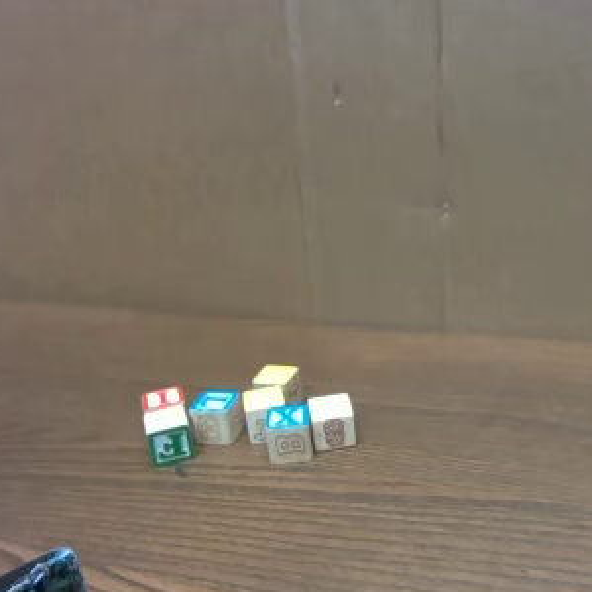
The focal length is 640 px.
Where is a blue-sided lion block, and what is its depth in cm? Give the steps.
Pixel: (288, 423)
Endpoints: (286, 406), (290, 463)
Span in the image = sqrt((290 - 286)^2 + (463 - 406)^2) = 57 px
Actual span ≈ 4.0 cm
Depth = focal length * actual span / span in the image = 640 * 4.0 / 57 = 44.9 cm
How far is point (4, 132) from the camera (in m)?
0.760
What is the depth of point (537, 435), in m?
0.471
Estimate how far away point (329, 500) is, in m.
0.416
